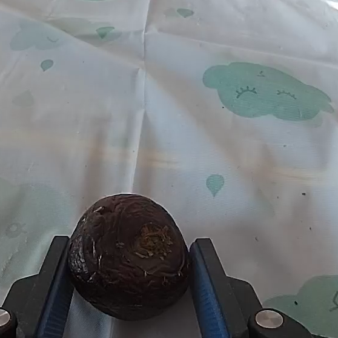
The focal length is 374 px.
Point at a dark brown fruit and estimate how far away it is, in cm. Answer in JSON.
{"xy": [128, 256], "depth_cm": 10.1}
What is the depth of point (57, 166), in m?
0.15
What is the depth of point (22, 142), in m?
0.16
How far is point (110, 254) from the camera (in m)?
0.10
